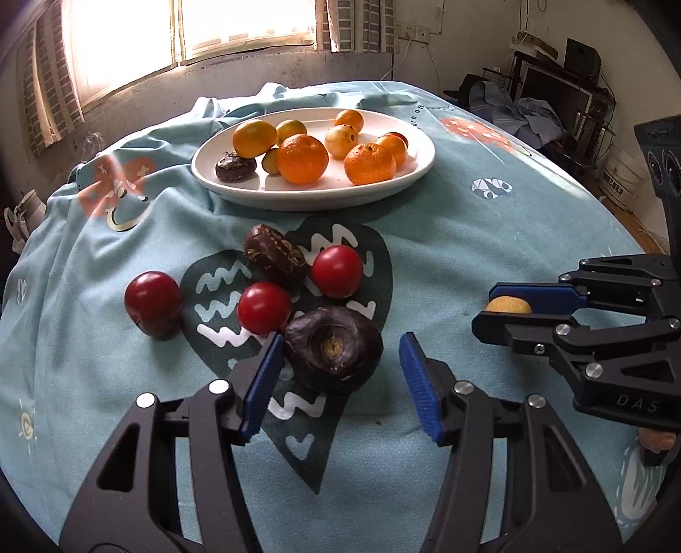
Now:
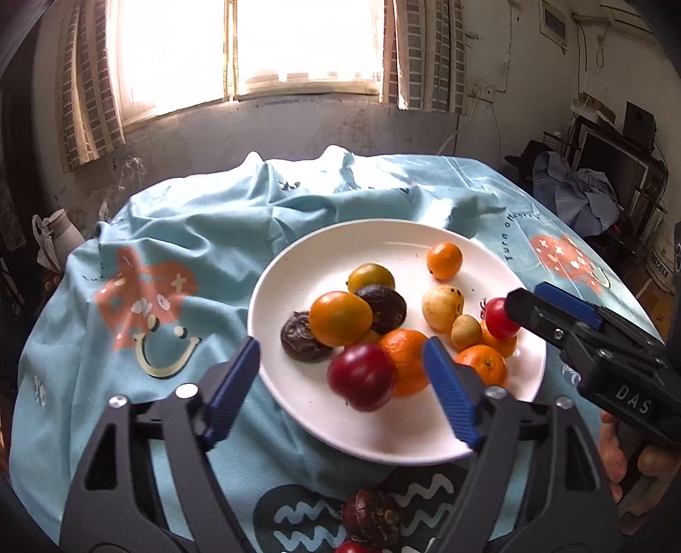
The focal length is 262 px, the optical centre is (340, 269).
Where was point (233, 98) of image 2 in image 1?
[180, 64]
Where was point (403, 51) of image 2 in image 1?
[332, 3]
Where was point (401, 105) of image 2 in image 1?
[333, 49]
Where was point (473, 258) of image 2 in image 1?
[374, 120]
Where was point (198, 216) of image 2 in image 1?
[158, 129]
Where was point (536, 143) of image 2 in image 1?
[474, 77]
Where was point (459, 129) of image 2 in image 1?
[395, 68]
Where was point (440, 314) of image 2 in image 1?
[335, 140]
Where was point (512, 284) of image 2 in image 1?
[408, 130]
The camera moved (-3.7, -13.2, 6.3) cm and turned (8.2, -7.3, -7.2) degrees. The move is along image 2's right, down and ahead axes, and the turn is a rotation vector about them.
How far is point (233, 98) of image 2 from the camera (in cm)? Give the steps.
Match in image 1: (180, 64)
Lens distortion: too large to triangulate
Estimated depth ≈ 70.9 cm
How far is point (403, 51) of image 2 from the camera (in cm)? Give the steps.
Match in image 1: (332, 3)
Lens distortion: too large to triangulate
Estimated depth ≈ 56.9 cm
